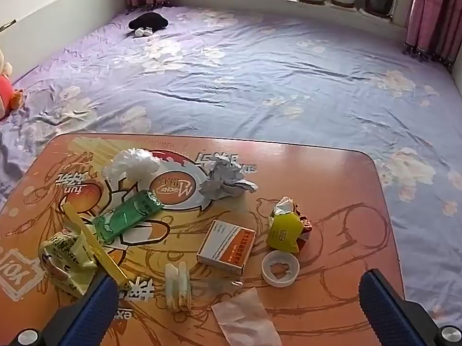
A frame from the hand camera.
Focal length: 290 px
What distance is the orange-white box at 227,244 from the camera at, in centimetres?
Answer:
about 30.9 cm
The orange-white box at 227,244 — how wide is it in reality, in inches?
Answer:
about 2.0 in
